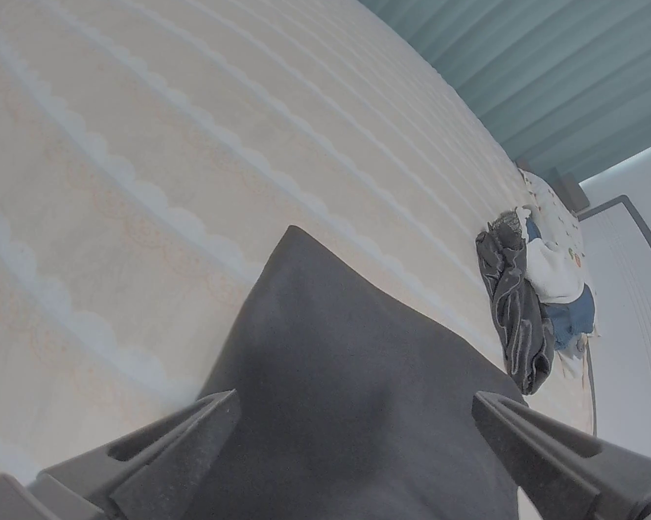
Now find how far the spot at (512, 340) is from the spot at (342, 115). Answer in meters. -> 0.355 m.
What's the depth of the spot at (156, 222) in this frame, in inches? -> 5.2 in.
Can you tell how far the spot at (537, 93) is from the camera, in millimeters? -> 911 mm.
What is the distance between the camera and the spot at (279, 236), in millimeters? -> 171 mm.
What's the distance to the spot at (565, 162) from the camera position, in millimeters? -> 1094 mm.
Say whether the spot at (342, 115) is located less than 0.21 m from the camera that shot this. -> Nope.
